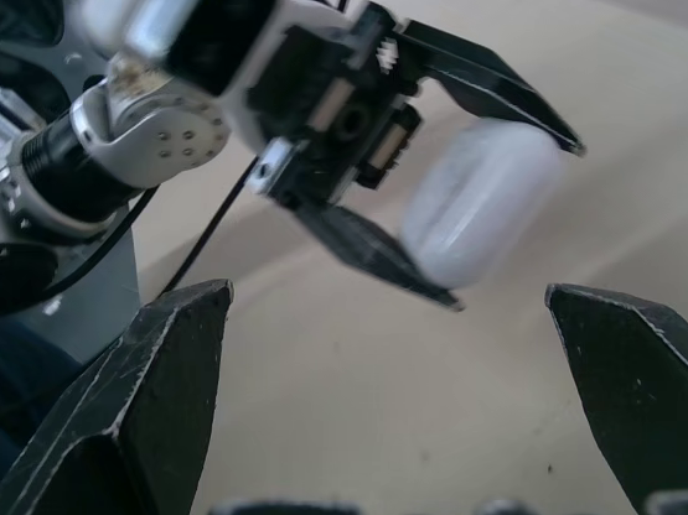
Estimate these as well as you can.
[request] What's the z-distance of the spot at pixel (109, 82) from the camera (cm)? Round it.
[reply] 23 cm.
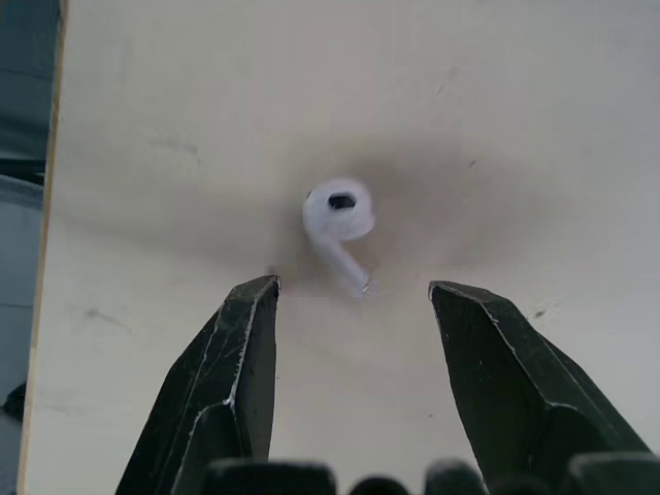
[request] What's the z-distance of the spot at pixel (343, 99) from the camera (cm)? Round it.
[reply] 9 cm.
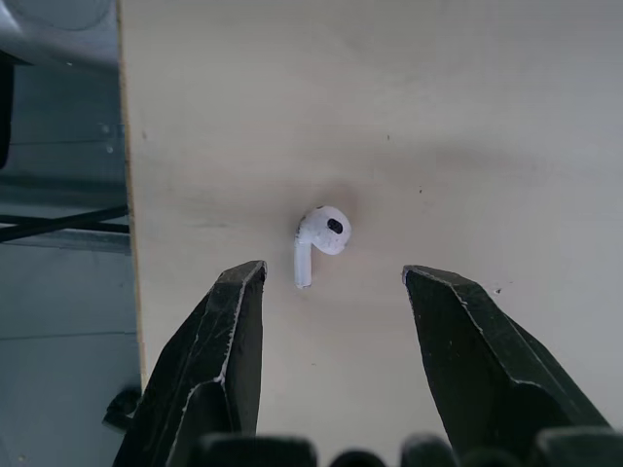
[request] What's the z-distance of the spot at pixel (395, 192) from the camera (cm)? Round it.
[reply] 12 cm.
